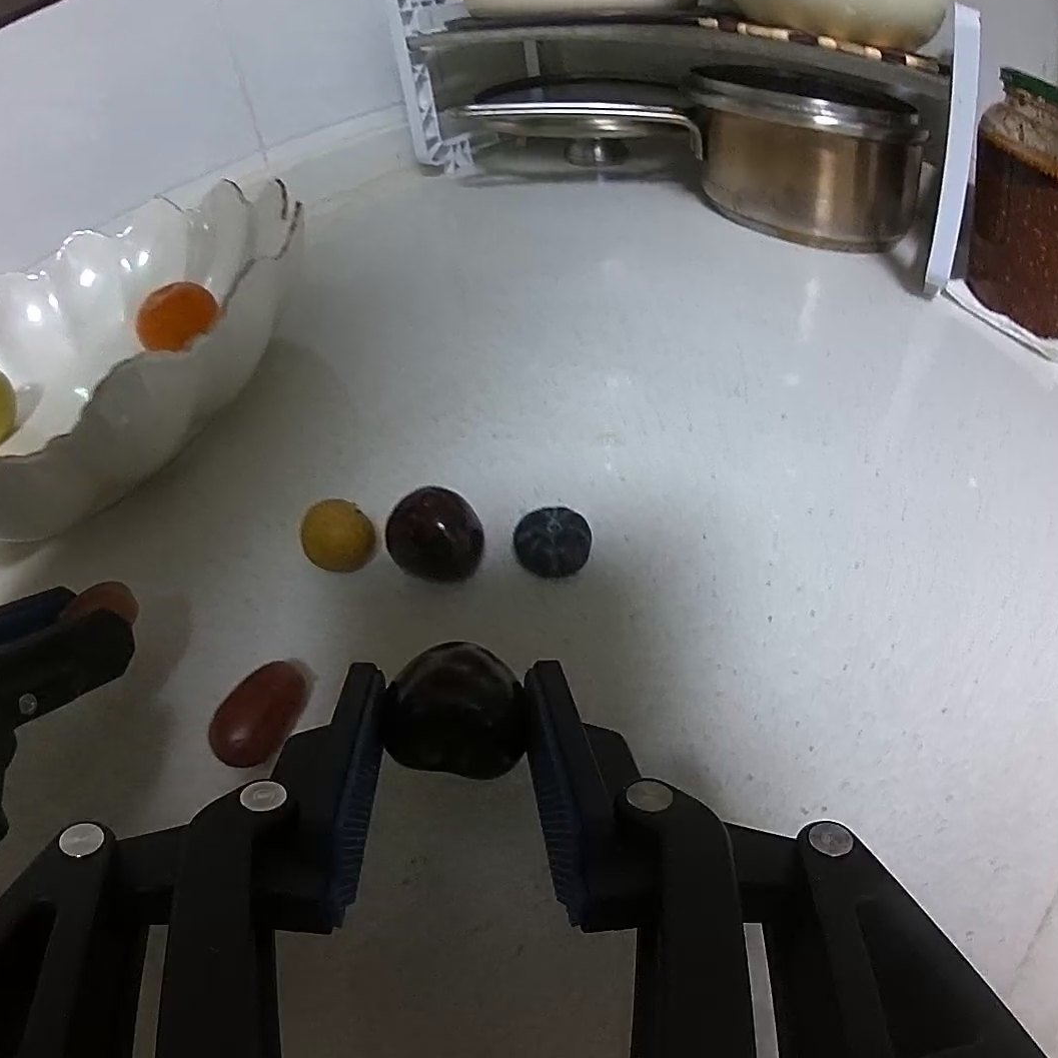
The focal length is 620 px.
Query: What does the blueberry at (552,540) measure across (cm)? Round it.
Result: around 2 cm
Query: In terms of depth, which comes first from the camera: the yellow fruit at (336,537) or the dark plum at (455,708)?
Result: the dark plum
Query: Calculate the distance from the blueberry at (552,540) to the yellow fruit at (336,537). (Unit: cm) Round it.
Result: around 6 cm
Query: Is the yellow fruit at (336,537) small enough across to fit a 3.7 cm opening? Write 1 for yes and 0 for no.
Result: 1
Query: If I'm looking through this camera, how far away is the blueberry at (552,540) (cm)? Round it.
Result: around 17 cm
